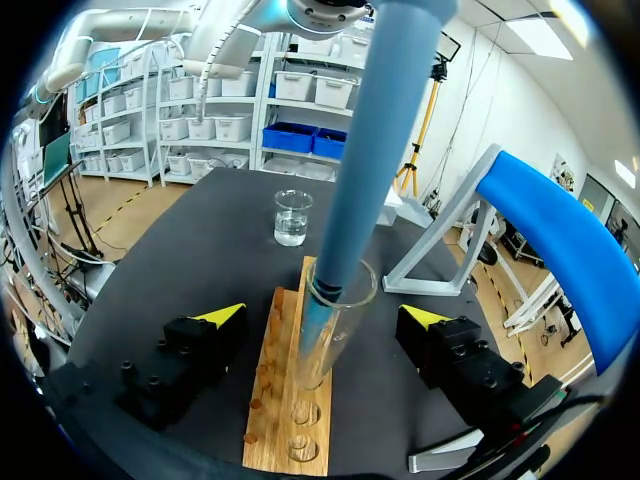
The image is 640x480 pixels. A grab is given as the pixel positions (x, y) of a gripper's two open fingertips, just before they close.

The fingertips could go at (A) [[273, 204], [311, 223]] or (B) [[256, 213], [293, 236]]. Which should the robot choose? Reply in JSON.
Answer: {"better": "A", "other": "misses"}

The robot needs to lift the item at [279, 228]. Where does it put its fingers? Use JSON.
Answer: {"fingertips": [[268, 210], [315, 215]]}

